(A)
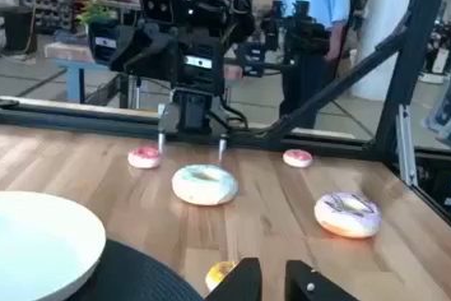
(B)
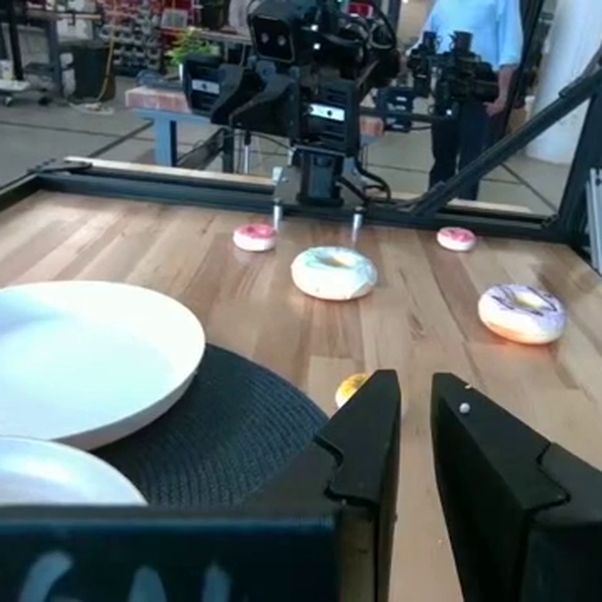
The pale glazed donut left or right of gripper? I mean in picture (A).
right
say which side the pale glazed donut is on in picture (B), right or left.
right
